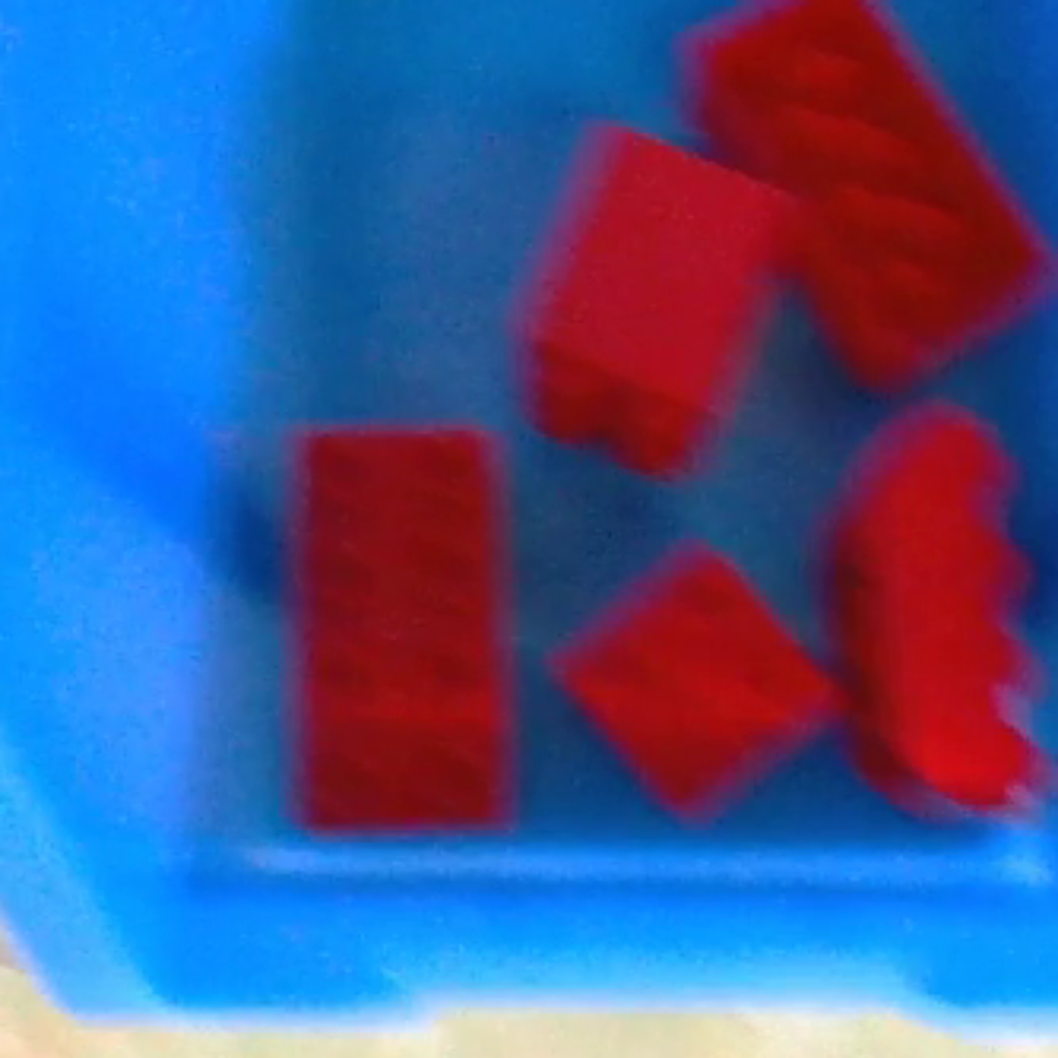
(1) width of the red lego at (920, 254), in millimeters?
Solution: 31 mm, roughly.
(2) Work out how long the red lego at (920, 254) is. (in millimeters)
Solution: Probably 69 mm.
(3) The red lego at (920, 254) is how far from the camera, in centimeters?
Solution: Close to 20.2 cm.
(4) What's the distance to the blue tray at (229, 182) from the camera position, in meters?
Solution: 0.202 m.
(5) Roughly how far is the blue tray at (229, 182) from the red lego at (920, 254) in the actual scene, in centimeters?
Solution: Roughly 11.3 cm.
